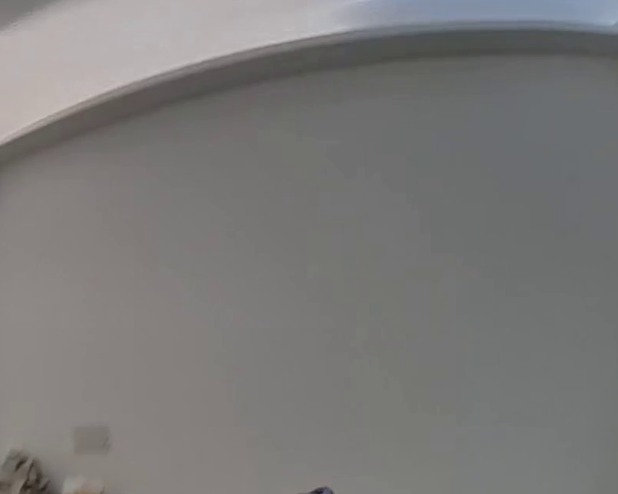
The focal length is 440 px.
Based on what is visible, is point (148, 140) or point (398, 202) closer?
point (398, 202)

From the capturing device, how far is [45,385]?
60.84 inches

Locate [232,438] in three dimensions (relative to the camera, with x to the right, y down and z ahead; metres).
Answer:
(-0.265, 0.648, 1.383)

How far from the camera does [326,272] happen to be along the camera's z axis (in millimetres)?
1511

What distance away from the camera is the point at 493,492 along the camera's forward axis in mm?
1196

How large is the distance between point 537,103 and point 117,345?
191.4 cm

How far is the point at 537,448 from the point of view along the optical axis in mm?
1218

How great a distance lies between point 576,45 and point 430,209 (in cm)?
107.0

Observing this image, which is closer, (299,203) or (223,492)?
(223,492)

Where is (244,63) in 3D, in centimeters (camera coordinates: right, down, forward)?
(-25.7, -75.1, 169.7)

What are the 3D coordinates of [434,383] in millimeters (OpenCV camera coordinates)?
(412, 434, 1343)

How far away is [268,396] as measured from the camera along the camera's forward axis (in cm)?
141.1

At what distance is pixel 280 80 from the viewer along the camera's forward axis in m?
1.793

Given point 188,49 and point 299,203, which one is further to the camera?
point 188,49

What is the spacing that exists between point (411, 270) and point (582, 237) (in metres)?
0.659

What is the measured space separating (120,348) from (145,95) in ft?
3.489

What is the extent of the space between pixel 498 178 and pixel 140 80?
148.4 cm

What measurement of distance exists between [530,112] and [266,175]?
3.517 feet

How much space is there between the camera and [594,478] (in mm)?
1145

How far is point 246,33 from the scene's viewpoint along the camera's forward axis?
5.759 ft

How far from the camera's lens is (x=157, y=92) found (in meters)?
1.765
